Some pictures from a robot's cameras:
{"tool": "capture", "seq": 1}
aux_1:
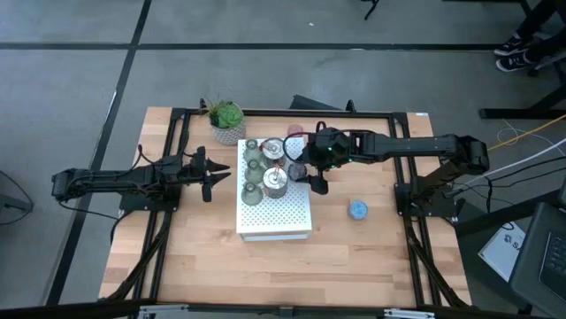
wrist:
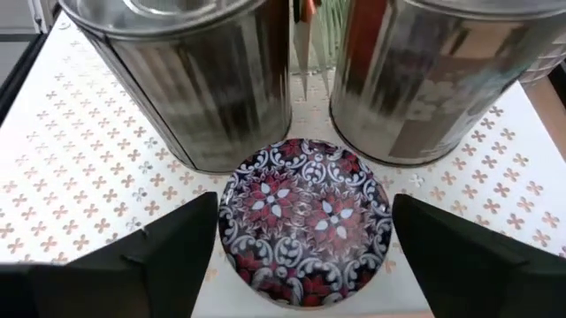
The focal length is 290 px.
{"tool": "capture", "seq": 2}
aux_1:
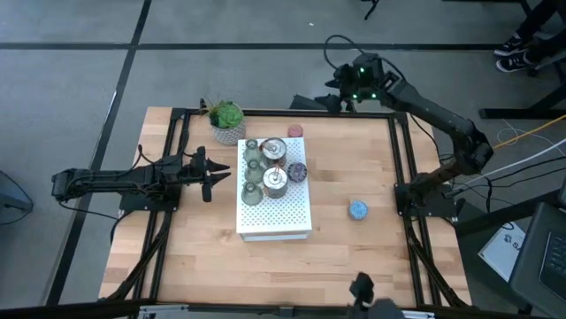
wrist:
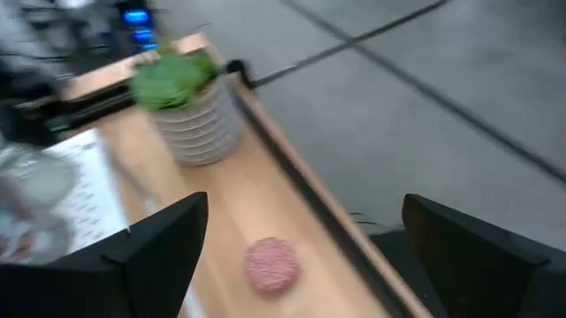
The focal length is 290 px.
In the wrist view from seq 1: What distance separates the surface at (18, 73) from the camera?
41.3 centimeters.
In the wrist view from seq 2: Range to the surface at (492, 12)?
233.4 centimeters.
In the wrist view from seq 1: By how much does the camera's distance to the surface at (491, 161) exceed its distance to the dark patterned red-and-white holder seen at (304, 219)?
5.8 centimeters.
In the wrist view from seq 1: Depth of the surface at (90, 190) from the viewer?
15.2 centimeters.
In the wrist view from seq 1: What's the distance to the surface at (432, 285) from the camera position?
8.3 centimeters.
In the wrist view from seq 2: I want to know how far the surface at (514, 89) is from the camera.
178.4 centimeters.
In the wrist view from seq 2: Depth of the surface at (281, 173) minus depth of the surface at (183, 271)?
37.3 centimeters.
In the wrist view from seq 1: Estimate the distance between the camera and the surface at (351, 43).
11.4 centimeters.
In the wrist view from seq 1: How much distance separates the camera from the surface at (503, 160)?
15.0 centimeters.
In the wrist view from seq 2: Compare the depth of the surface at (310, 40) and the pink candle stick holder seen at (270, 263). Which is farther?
The surface at (310, 40).
